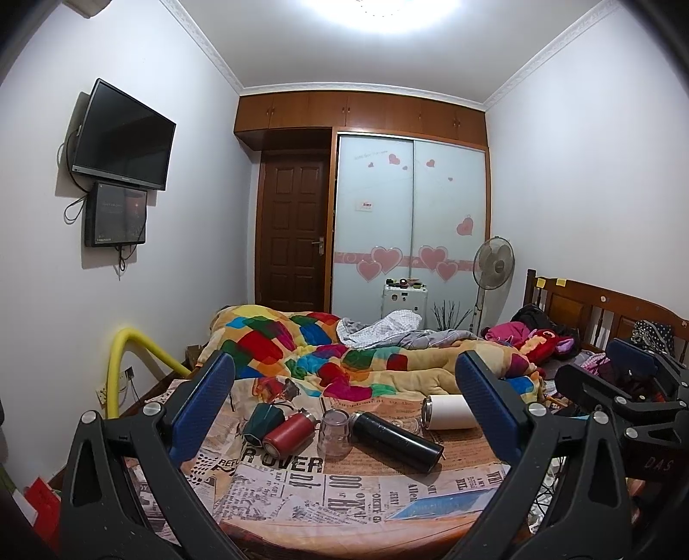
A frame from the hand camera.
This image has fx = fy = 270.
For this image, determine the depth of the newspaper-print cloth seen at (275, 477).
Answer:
~38.4 cm
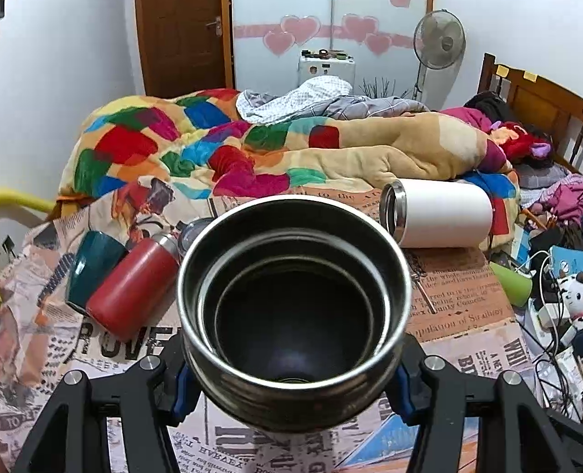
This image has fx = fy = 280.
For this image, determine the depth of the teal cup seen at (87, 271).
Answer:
~24.7 cm
